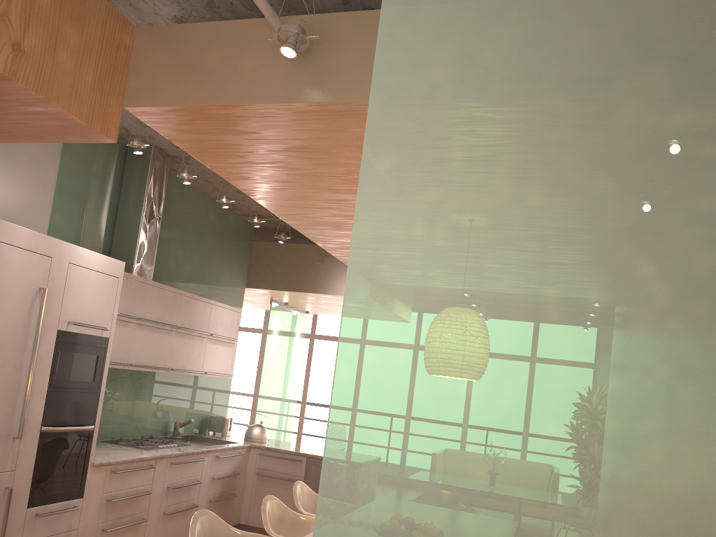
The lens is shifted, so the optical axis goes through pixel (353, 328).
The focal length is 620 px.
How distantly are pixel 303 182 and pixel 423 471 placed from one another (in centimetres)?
274

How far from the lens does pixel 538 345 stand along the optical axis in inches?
46.9

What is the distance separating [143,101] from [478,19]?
80.1 inches

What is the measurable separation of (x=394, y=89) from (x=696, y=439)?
92 centimetres

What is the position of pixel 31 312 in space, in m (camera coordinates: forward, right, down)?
(3.57, -1.86, -0.09)

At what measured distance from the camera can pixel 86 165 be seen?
481cm

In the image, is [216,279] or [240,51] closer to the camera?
[240,51]

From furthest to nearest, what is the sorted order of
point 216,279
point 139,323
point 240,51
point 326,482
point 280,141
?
point 216,279 → point 139,323 → point 280,141 → point 240,51 → point 326,482

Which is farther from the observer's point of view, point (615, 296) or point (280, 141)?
point (280, 141)

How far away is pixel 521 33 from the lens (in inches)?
50.4

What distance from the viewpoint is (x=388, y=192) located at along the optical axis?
4.34 ft

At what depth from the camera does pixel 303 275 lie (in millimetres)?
7196

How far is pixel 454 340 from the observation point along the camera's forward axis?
4.08 ft

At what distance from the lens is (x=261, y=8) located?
2538mm

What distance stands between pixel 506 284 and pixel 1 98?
2351mm

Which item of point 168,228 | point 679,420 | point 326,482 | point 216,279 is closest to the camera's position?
point 679,420

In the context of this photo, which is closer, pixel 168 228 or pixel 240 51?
pixel 240 51

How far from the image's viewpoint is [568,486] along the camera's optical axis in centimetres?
114

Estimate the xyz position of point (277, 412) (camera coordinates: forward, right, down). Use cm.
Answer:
(871, -107, 118)

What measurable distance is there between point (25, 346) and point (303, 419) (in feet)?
27.3

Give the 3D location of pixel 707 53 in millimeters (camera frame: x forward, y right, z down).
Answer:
(1164, 667, -518)

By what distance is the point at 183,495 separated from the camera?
5.26 m

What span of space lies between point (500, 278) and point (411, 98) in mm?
444
